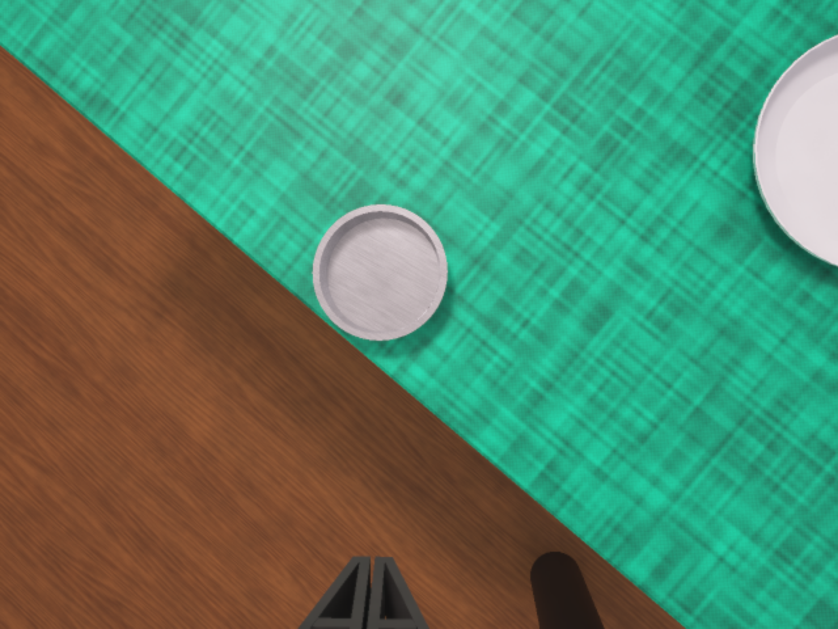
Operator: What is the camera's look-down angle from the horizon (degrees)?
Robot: 84°
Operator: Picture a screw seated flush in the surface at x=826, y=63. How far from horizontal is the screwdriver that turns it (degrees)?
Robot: 64°
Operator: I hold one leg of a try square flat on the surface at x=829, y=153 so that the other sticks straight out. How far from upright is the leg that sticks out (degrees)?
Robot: 0°
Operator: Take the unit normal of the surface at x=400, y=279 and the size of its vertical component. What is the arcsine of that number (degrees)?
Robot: 90°
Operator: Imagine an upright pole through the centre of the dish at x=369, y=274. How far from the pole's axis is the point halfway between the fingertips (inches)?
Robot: 4 inches
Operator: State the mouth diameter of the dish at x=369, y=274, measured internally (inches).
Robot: 3 inches
